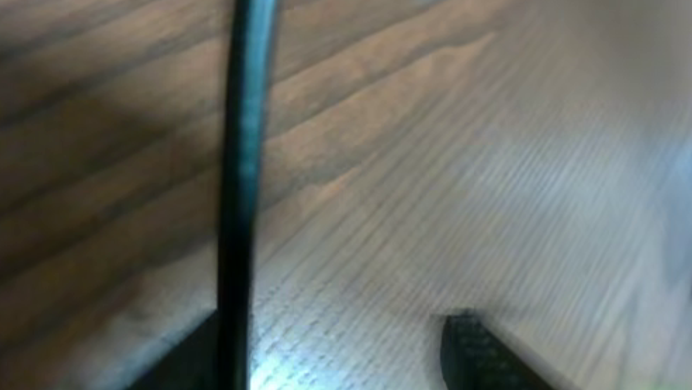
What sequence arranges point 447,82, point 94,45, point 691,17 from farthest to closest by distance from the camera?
point 691,17
point 447,82
point 94,45

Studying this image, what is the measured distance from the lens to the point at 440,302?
0.170 m

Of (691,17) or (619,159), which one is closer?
(619,159)

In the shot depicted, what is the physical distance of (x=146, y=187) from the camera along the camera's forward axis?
109mm

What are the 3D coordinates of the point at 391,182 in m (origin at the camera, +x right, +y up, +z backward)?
(0.016, 0.004, -0.157)

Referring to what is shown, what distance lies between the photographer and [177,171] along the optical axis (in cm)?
11.4

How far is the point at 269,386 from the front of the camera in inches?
5.00

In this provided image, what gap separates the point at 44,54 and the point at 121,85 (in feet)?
0.054

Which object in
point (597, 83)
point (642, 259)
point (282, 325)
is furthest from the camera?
point (642, 259)

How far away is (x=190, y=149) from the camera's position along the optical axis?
0.379 feet

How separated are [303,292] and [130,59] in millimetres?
77

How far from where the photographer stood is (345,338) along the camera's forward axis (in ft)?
0.470

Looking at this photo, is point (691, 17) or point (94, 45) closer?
point (94, 45)

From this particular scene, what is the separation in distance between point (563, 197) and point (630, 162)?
0.286 feet

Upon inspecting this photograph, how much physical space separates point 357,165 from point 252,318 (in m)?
0.057

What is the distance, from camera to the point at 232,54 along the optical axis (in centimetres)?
12.3

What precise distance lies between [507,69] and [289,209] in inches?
5.02

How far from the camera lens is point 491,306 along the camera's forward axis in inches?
7.42

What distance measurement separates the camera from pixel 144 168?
4.28 inches

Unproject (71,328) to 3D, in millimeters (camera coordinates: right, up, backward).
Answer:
(-60, -29, -99)

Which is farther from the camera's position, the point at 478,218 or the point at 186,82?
the point at 478,218

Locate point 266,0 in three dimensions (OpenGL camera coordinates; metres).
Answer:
(-0.023, 0.056, -0.130)

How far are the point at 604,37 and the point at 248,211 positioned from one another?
0.246m
